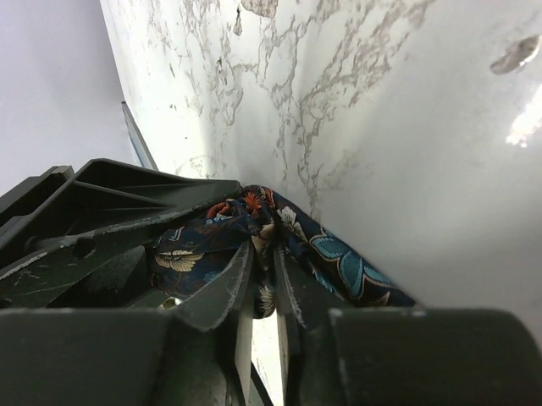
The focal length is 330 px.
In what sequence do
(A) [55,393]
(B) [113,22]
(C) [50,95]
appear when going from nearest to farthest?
(A) [55,393] → (B) [113,22] → (C) [50,95]

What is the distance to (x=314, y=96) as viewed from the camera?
102 millimetres

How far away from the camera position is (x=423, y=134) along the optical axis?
72 mm

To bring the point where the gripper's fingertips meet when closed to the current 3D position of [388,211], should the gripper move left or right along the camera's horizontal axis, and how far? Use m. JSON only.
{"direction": "right", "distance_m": 0.034}

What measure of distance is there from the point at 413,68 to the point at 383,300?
63 millimetres

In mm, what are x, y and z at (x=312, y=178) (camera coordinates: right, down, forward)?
(15, -9, 118)

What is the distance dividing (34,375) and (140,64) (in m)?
0.38

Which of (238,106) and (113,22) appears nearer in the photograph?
(238,106)

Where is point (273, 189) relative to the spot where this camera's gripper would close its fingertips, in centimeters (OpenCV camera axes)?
(0.4, -2.7, 0.2)

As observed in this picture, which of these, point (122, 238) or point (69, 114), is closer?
point (122, 238)

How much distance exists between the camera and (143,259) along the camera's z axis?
176 millimetres

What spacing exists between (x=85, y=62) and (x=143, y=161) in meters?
0.20

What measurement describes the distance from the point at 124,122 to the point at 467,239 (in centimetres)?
72.6

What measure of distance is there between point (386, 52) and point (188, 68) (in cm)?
16.0

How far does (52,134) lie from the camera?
0.62 metres

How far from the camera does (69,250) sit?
0.12 m

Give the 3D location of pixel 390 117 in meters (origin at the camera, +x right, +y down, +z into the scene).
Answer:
(0.029, -0.021, 0.079)

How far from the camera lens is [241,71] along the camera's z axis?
0.464 ft

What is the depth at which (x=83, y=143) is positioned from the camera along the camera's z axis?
671 millimetres

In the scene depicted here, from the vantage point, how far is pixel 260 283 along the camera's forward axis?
5.50 inches

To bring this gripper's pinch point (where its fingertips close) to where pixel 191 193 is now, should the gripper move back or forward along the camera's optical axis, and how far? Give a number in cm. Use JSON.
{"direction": "forward", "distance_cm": 1.8}

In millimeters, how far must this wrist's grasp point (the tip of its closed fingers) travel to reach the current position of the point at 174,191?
58

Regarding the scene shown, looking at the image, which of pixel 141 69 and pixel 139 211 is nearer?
pixel 139 211

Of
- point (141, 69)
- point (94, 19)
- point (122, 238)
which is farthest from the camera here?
point (94, 19)

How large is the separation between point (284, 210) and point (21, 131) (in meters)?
0.66

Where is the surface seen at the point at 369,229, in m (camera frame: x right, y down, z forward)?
(0.030, 0.008, 0.099)

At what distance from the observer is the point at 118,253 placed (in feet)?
0.46
